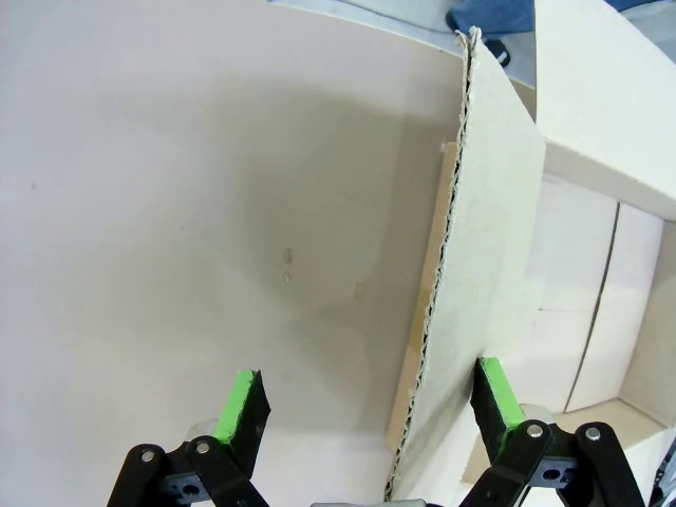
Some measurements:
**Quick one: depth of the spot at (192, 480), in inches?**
3 in

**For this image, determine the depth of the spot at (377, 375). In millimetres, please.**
296 mm

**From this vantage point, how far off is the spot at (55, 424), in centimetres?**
24 cm

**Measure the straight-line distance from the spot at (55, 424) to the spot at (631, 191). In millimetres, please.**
530 mm

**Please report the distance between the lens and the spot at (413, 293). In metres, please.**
0.29 m

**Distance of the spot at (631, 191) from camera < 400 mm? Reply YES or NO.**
YES

